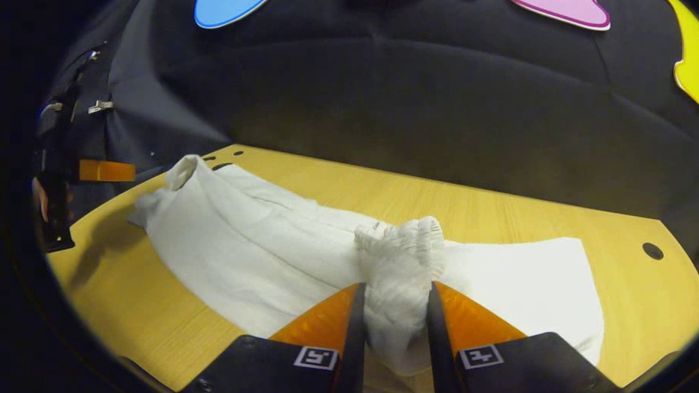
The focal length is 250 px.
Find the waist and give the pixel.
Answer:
(400, 254)

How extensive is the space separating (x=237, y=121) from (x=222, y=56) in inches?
7.36

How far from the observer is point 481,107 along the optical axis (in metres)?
0.277

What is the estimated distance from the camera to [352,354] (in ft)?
0.249

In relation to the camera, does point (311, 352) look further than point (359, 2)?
No

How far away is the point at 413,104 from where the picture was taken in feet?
1.056

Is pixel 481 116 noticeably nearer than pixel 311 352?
No

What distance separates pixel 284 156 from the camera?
521mm

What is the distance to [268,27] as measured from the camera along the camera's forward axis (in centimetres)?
31.6

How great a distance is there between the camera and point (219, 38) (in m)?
0.364

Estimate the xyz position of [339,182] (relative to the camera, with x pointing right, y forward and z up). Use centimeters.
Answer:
(-1.8, 41.1, 2.6)

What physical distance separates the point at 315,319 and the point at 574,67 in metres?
0.396

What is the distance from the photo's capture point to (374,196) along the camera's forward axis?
14.49 inches

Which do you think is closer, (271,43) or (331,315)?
(331,315)

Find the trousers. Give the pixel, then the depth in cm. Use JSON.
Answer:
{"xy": [259, 258], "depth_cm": 25.2}

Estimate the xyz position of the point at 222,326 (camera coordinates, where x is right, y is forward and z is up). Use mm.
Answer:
(-120, 168, -133)

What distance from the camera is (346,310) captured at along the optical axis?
11.5cm

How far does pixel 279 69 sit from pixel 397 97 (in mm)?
228

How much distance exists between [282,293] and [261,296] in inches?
0.86
